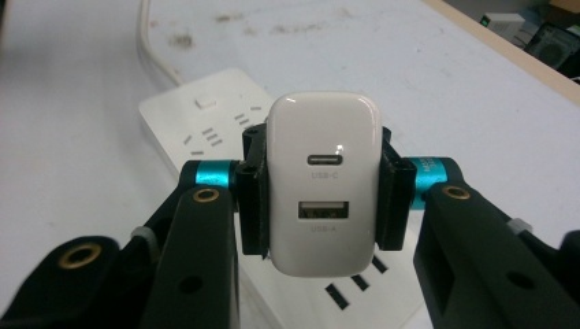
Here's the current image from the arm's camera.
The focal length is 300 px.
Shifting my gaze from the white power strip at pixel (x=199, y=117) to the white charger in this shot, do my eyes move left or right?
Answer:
right
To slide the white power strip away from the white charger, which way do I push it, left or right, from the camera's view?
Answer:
left
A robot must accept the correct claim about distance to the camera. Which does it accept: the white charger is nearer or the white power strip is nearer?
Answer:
the white charger is nearer
